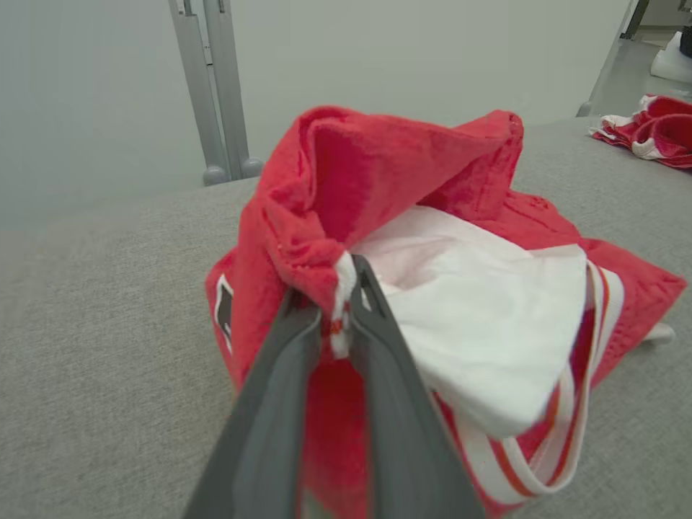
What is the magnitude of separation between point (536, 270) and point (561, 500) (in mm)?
88

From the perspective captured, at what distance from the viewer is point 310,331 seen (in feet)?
0.255

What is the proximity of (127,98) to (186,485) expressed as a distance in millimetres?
531

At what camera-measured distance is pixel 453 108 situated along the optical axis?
76.5 cm

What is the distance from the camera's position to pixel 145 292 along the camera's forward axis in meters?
0.200

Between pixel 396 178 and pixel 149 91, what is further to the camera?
pixel 149 91

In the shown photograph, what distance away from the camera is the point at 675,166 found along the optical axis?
1.211ft

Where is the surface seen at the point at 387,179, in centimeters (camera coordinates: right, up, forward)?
(1.5, 3.0, 13.1)

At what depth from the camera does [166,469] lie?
13.4 centimetres

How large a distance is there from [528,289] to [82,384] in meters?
0.198

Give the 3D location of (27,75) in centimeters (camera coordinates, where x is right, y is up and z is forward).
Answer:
(-40.7, 23.5, 40.1)

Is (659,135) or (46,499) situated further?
(659,135)

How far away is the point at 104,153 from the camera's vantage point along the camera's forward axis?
0.500m

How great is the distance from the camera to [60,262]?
0.218 metres

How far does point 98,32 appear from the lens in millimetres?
413

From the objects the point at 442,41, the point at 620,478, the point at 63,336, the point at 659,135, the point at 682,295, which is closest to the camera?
the point at 620,478

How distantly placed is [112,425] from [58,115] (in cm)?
50.0

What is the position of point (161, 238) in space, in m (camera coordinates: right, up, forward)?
(-0.131, 0.015, 0.242)

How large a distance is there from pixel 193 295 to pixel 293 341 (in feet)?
0.488

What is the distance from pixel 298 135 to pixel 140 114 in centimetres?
51.5

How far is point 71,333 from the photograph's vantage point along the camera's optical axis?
17.6 cm

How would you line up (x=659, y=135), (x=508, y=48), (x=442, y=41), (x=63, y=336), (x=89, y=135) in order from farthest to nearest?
1. (x=508, y=48)
2. (x=442, y=41)
3. (x=89, y=135)
4. (x=659, y=135)
5. (x=63, y=336)

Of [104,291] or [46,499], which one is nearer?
[46,499]
